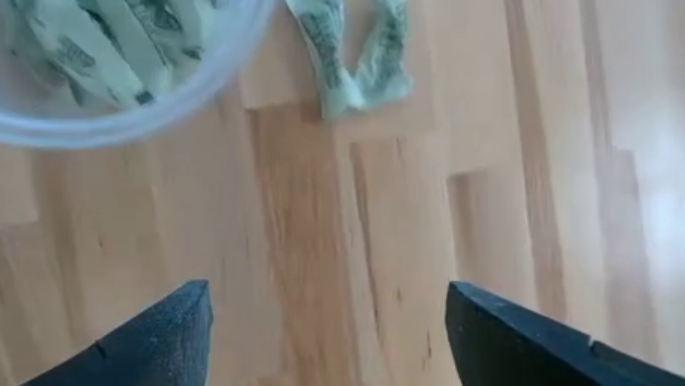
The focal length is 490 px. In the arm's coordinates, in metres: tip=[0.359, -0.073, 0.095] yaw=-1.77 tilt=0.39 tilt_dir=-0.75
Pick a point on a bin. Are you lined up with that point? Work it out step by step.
Bin: at (116, 35)
Spot straight below the gripper: (264, 251)
Gap right in the picture ~ -0.057 m
Gap up in the picture ~ 0.078 m
Picture right, in the arm's axes = (cos(yaw), sin(yaw)) = (cos(-1.77), sin(-1.77)) = (-0.198, -0.980)
Picture up, in the arm's axes = (-sin(yaw), cos(yaw)) = (0.980, -0.198)
Move = gap right * picture right + gap up * picture up = -0.057 * (-0.198, -0.980) + 0.078 * (0.980, -0.198) = (0.088, 0.040) m
New position = tip + move = (0.359, -0.073) + (0.088, 0.040) = (0.447, -0.033) m
Distance to move = sqrt(0.088**2 + 0.040**2) = 0.097 m
Lined up (within 0.02 m)? 0.097 >= 0.02, so no
